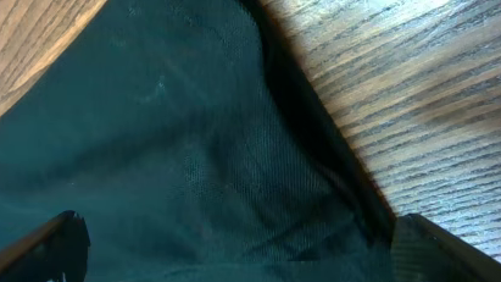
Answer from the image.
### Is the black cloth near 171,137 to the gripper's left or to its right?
left

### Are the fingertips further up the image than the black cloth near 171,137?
no

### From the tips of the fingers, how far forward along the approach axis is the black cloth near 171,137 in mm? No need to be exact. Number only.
64

